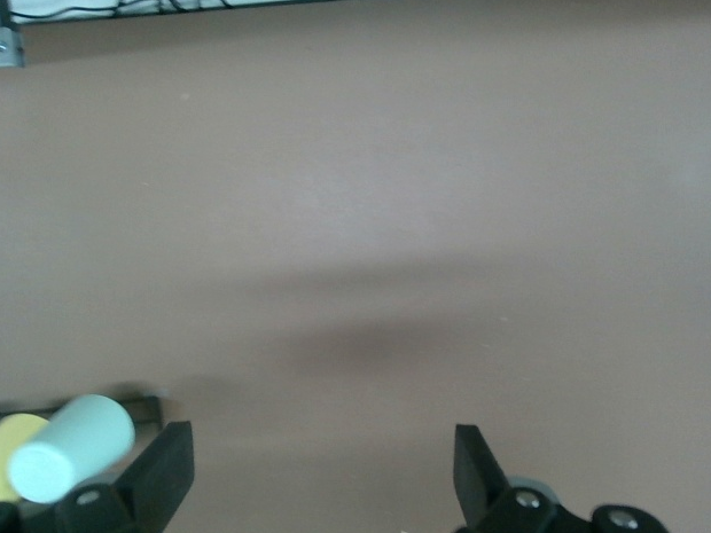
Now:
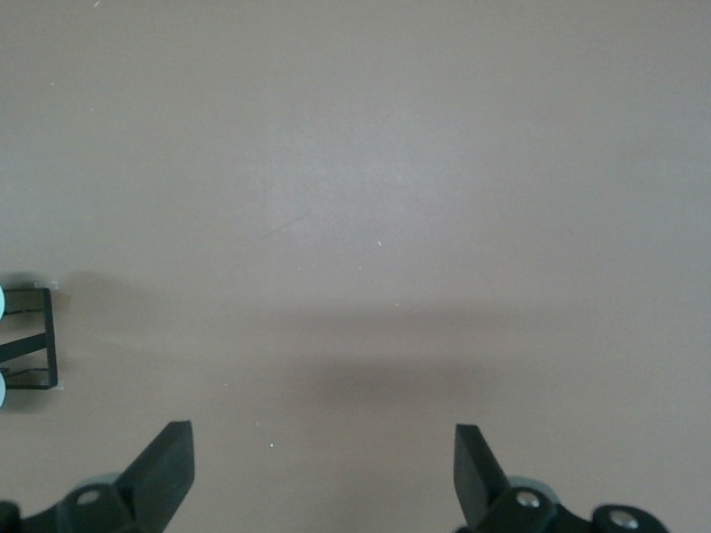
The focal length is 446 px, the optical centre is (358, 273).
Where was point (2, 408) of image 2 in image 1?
hidden
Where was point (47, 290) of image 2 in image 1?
[155, 398]
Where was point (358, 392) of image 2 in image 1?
hidden
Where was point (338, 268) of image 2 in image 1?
[463, 346]
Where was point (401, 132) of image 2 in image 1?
[519, 200]
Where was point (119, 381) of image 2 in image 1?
[241, 483]
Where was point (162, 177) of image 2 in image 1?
[269, 269]
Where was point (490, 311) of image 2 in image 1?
[621, 373]
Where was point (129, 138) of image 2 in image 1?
[229, 232]
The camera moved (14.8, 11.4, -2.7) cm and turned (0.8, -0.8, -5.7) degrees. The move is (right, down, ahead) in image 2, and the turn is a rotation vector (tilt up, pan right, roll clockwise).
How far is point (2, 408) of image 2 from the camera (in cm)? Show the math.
Match in image 1: hidden, so can't triangulate
Estimated depth ≈ 58.7 cm
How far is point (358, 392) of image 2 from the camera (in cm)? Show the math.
Match in image 1: hidden, so can't triangulate
Estimated depth ≈ 57.1 cm
